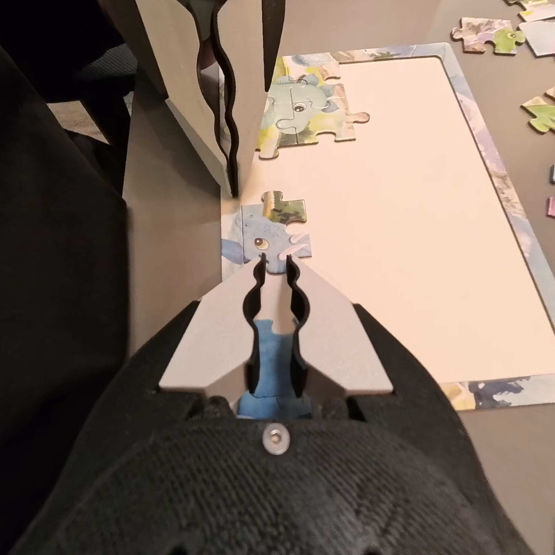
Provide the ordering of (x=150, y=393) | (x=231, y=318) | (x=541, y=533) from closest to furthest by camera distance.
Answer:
(x=150, y=393), (x=231, y=318), (x=541, y=533)

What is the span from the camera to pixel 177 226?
171mm

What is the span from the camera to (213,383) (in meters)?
0.064

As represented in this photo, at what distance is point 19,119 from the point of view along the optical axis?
150mm

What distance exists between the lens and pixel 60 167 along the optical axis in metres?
0.151

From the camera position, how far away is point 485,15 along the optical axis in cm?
23.0

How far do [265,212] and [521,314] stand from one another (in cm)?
17.8

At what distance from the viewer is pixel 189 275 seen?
0.160m

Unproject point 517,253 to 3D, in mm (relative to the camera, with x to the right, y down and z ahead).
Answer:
(163, -16, 158)

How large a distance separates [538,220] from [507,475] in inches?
6.44

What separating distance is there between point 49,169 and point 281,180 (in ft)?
0.489

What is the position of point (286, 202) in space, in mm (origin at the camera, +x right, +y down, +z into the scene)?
(7, -56, 174)

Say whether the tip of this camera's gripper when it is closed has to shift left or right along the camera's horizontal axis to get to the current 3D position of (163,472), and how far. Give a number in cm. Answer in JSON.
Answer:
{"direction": "left", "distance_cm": 2.2}

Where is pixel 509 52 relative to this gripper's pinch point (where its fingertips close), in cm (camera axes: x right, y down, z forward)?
(21.1, -19.0, 6.0)

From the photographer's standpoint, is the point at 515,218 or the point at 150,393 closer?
the point at 150,393

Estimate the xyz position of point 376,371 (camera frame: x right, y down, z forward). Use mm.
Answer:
(29, 27, 68)

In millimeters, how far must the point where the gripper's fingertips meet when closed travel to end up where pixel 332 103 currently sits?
151

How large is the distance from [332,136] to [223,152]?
96 mm

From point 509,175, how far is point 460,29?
167mm

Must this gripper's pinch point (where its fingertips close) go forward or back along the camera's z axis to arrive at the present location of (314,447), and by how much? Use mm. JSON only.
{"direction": "back", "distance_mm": 104}

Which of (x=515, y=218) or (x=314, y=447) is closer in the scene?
(x=314, y=447)

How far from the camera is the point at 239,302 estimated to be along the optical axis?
0.307 feet

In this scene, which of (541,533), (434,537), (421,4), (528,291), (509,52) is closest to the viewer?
(434,537)

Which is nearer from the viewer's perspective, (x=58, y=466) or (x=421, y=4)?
(x=58, y=466)

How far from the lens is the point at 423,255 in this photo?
0.159m

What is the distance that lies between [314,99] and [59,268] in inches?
8.91

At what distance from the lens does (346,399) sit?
0.063 m
